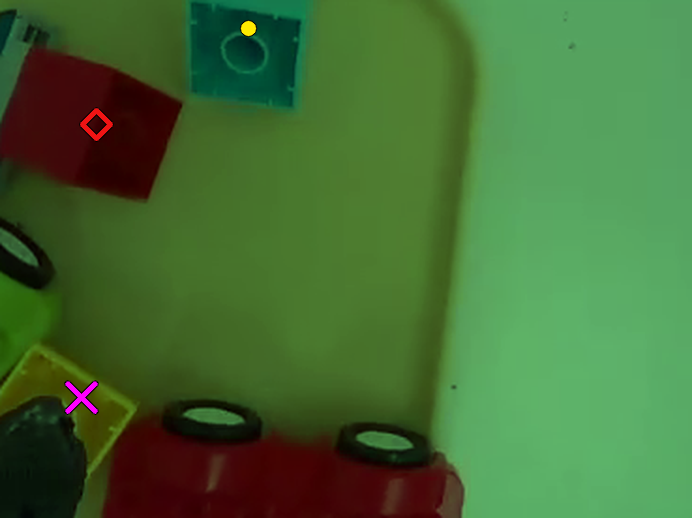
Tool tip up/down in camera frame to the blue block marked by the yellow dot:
Up
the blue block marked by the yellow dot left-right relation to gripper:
Left
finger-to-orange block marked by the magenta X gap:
142 millimetres
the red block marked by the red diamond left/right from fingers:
87 millimetres to the left
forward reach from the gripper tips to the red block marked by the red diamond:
109 millimetres
